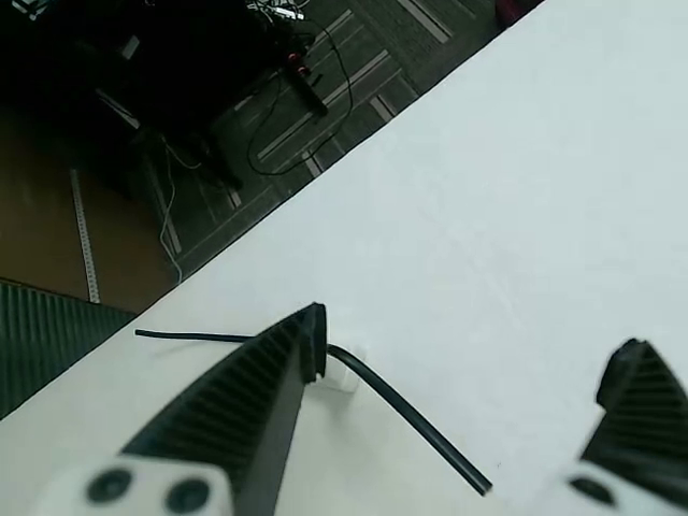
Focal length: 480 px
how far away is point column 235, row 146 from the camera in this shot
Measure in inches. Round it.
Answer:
62
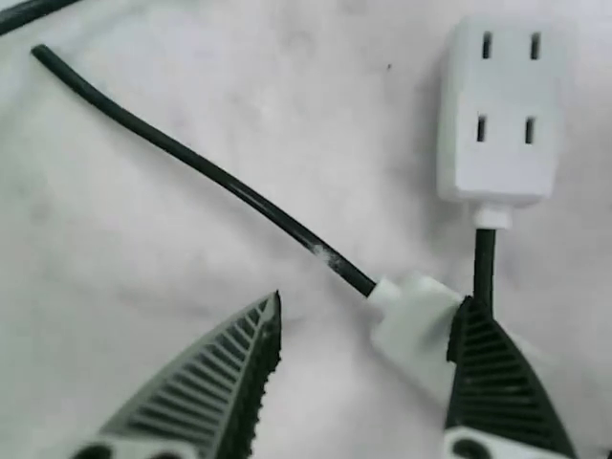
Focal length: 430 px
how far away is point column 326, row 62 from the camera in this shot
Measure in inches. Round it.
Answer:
5
